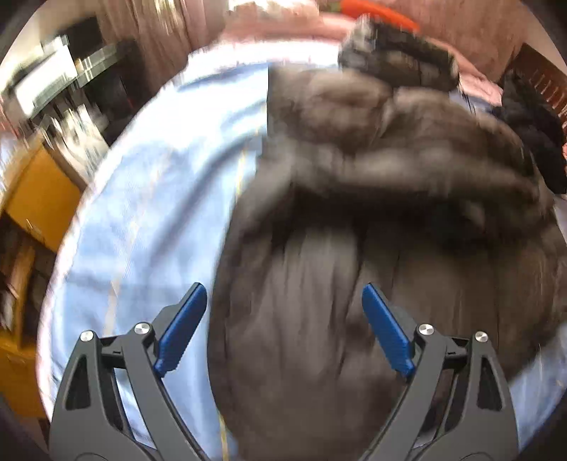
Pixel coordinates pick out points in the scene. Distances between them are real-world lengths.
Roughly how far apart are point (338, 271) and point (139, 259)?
0.701 feet

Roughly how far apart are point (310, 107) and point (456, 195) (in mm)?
169

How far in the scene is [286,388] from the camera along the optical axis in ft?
0.359

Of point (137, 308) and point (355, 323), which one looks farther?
point (137, 308)

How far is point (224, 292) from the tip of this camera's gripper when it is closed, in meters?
0.042

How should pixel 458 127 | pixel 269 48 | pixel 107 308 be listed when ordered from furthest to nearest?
pixel 269 48 > pixel 107 308 > pixel 458 127

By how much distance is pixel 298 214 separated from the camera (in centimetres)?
18.1

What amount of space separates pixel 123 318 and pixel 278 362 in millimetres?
179

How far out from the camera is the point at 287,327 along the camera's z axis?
0.130 meters

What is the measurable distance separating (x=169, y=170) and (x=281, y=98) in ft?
0.610

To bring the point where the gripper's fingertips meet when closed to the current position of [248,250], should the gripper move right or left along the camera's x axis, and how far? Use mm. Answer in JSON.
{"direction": "left", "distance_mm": 25}

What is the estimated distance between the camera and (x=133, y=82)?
97.6 cm

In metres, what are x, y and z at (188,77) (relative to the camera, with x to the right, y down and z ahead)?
(-0.282, -0.440, 0.488)

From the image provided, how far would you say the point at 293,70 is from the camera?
0.227 m

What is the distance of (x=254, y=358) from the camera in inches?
4.69

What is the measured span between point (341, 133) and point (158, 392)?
0.718 feet

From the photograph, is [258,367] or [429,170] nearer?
[258,367]

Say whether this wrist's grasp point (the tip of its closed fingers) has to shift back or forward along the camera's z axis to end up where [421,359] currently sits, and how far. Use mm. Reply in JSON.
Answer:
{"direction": "back", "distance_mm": 78}

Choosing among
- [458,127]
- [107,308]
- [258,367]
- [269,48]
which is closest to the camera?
[258,367]

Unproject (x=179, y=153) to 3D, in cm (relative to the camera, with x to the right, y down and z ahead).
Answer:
(-16.0, -11.2, 29.4)

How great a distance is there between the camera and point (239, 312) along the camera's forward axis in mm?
135

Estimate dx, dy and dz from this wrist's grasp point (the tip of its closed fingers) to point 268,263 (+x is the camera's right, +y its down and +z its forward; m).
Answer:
(-0.011, -0.007, 0.026)

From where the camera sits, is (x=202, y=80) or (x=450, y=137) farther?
(x=202, y=80)

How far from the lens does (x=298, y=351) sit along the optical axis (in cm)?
12.2

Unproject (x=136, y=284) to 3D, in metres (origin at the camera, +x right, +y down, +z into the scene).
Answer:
(-0.163, 0.065, 0.194)

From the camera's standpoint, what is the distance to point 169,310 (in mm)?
83

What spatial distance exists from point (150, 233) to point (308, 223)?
0.616 feet
